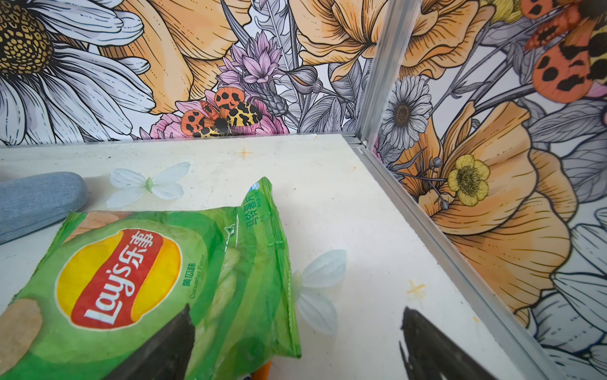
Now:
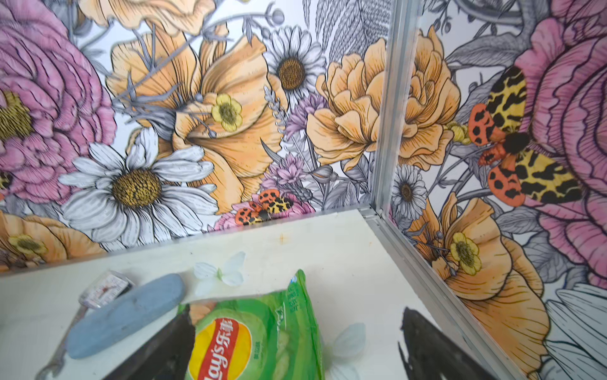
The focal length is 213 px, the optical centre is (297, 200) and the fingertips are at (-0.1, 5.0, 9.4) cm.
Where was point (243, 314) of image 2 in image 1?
[174, 228]
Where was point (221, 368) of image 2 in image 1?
[122, 296]
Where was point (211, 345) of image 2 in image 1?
[109, 263]
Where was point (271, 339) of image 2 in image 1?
[214, 262]
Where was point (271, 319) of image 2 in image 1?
[217, 238]
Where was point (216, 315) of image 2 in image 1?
[126, 225]
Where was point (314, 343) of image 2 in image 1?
[279, 261]
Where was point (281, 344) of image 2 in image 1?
[227, 264]
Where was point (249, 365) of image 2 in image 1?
[173, 294]
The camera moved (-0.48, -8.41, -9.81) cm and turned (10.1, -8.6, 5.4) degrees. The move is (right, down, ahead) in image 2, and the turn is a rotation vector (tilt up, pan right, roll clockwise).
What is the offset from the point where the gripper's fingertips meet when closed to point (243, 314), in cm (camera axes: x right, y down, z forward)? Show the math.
In image 1: (174, 228)
Lens distortion: small, but non-square pixels can throw off triangulation
Depth ≈ 31.5 cm
Right of the camera ≈ -7.9 cm
Down from the camera ≈ 15.6 cm
From the fingertips = (right, down, depth) - fingertips = (-7.9, 15.6, 31.5) - (-0.1, 5.0, 9.4) = (-7.8, 10.6, 22.1) cm
Is that point where the fingertips would close? no
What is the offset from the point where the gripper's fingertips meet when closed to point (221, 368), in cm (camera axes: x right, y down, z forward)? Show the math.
In image 1: (122, 296)
Lens distortion: small
Without the rotation = (122, 296) rotated by (-10.1, 8.6, -5.4) degrees = (167, 347)
Parallax in x = 167 - 221 = -54 px
Pixels from centre = 167 - 297 = -130 px
Depth = (focal length × move right - pixels from centre × move ahead) / parallax = (213 × (-0.48) - (-130) × (-9.81)) / (-54) = (-102.24 - 1275.3) / (-54) = -1377.54 / (-54) = 25.5 cm
Right of the camera ≈ -9.1 cm
Down from the camera ≈ 18.7 cm
From the fingertips = (right, down, depth) - fingertips = (-9.1, 18.7, 25.5) - (-0.1, 5.0, 9.4) = (-9.0, 13.7, 16.1) cm
Is that point where the fingertips would close? no
